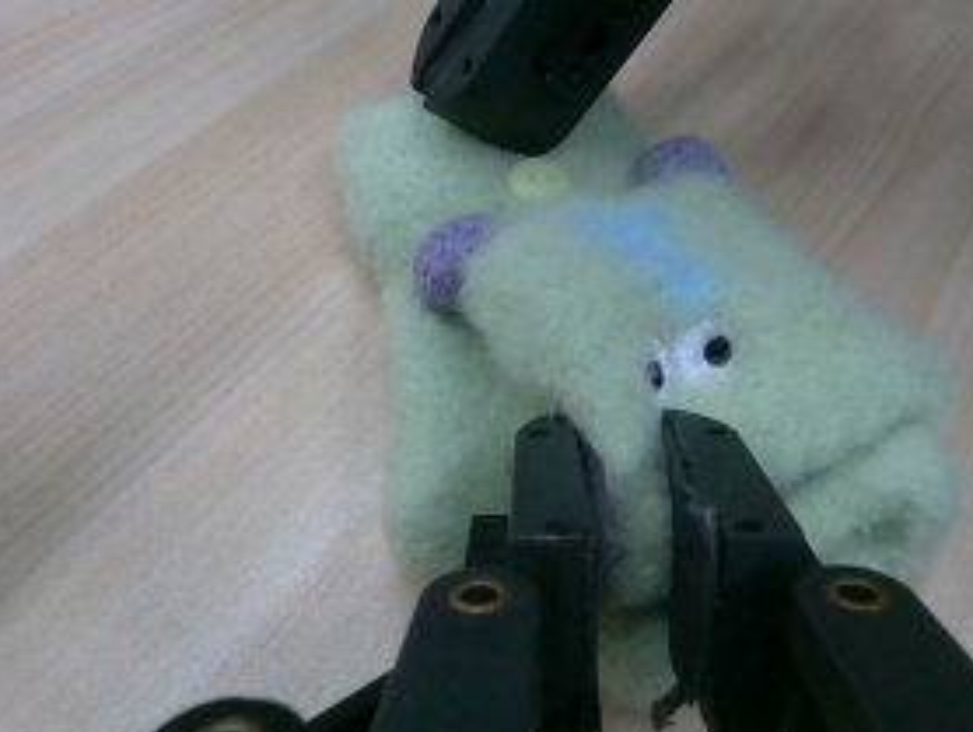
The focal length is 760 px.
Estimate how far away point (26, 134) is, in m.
0.147
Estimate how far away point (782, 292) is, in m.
0.116
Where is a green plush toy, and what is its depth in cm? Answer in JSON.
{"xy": [603, 292], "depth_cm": 9.7}
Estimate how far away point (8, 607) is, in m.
0.107
